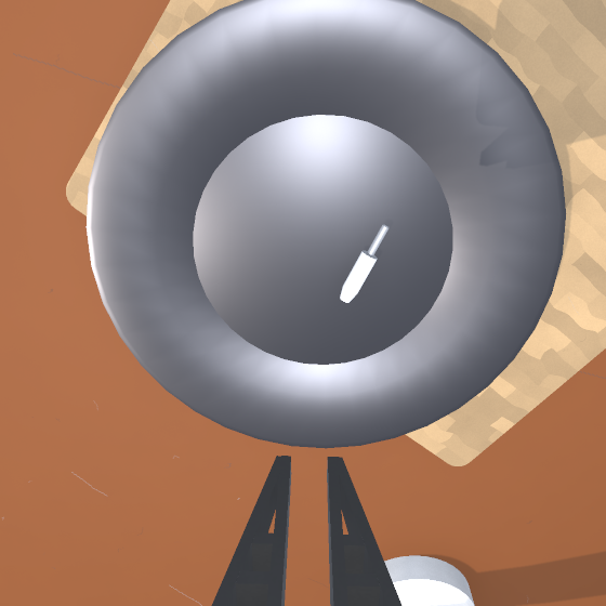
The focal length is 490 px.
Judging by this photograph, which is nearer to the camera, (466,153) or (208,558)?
(466,153)

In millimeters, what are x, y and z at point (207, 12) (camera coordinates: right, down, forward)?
(-45, -136, 231)

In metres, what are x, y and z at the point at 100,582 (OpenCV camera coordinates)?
(-0.163, 0.225, 0.397)

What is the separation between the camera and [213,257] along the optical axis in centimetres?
27.6

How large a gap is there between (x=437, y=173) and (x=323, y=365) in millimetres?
128

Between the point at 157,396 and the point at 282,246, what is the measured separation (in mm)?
135

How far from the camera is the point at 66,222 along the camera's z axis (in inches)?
10.91

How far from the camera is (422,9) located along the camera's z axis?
0.21 m

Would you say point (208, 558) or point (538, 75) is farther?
point (208, 558)

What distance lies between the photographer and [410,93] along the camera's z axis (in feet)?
0.76

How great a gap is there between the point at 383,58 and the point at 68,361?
0.834 ft

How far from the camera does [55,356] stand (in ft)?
1.03

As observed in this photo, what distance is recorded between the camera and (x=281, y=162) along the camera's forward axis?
25.4 centimetres

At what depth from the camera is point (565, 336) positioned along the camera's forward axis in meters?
0.29

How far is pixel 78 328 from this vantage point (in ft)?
1.00

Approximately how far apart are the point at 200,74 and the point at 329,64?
0.06 metres
